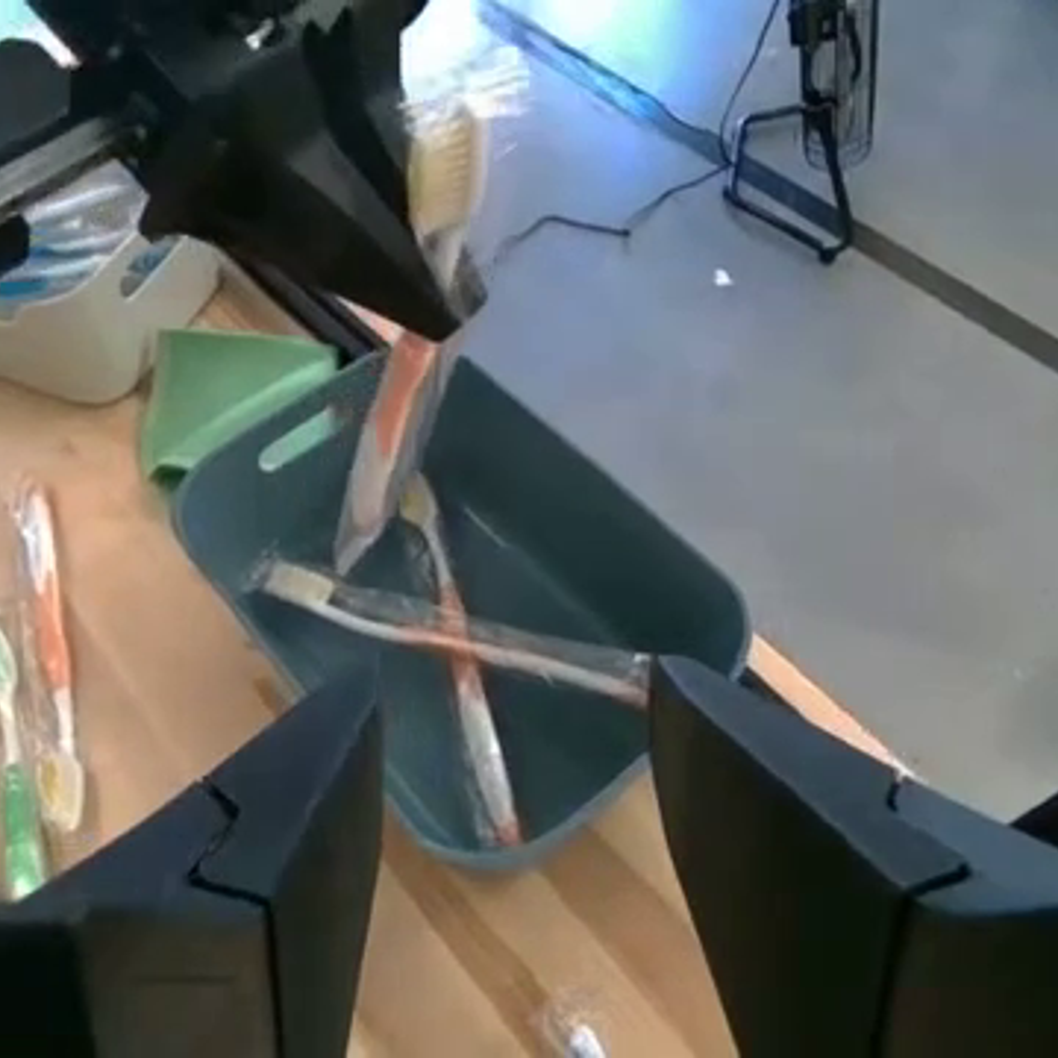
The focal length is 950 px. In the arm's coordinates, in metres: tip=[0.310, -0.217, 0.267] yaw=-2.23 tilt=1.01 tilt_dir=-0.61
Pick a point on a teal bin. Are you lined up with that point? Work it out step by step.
Teal bin: at (577, 571)
Going straight down, the gripper lands at: (539, 1055)
Offset right in the picture ≈ 0.027 m
Offset up in the picture ≈ 0.180 m
Picture right, in the arm's axes = (cos(yaw), sin(yaw)) = (cos(-2.23), sin(-2.23)) = (-0.612, -0.790)
Picture up, in the arm's axes = (-sin(yaw), cos(yaw)) = (0.790, -0.612)
Move = offset right · picture right + offset up · picture up = 0.027 · (-0.612, -0.790) + 0.180 · (0.790, -0.612) = (0.126, -0.131) m
New position = tip + move = (0.310, -0.217) + (0.126, -0.131) = (0.436, -0.348) m
Distance to move = √(0.126² + (-0.131)²) = 0.182 m
Lined up (within 0.02 m)? 0.182 ≥ 0.02, so no
